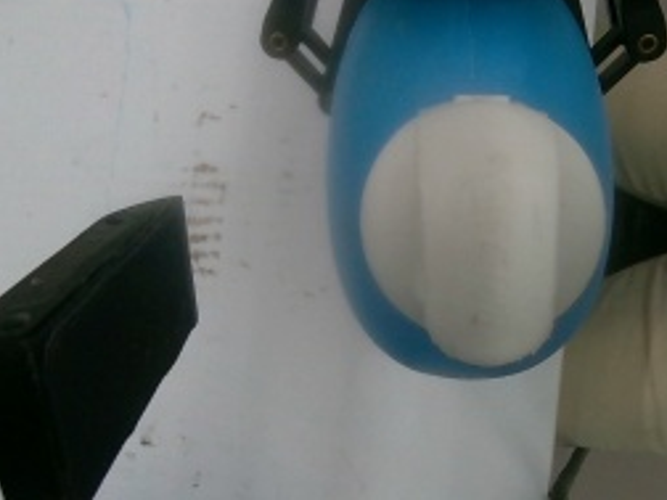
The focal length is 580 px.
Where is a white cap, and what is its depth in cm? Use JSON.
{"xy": [485, 207], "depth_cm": 7.7}
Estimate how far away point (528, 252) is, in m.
0.078
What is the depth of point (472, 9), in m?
0.102
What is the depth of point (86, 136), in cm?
37.8
